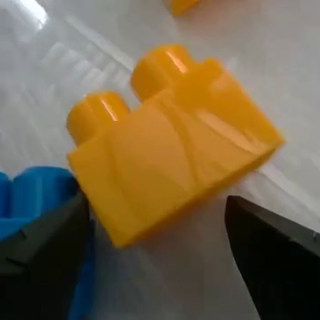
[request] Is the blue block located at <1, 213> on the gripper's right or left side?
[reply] Left
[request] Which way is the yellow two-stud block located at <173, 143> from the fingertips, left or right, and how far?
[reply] Right by 0.3cm
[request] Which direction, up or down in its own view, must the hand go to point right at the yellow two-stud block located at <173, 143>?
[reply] Up
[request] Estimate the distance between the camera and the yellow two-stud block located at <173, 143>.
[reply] 9.6cm
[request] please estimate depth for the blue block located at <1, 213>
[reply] 11.3cm
